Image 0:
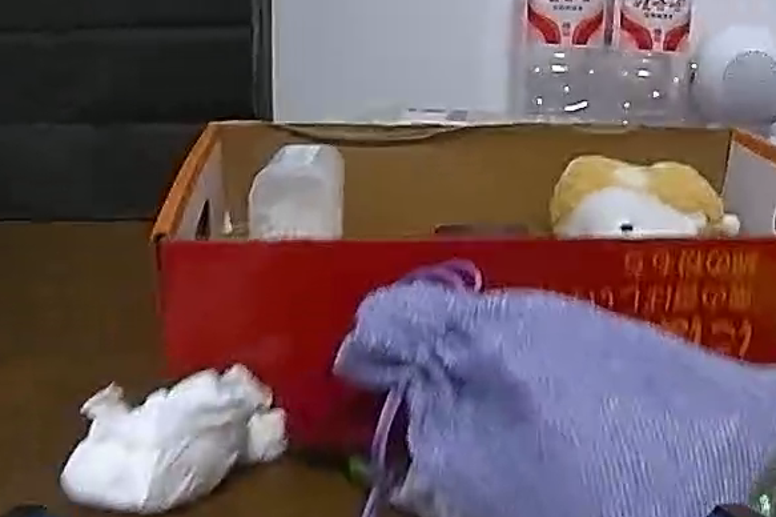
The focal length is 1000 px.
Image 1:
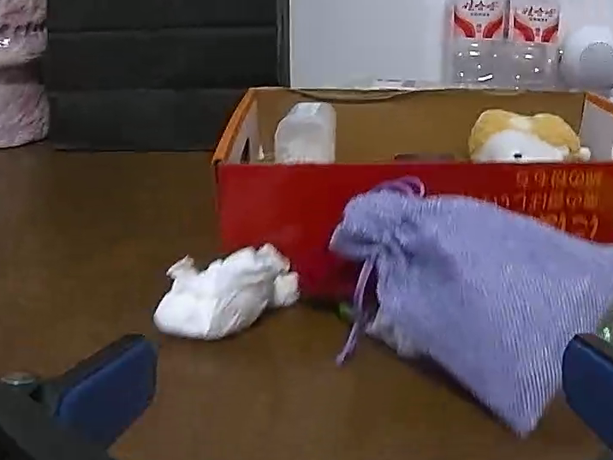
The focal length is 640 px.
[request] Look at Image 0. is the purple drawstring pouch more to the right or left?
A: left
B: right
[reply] B
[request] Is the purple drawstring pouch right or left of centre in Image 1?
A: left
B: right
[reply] B
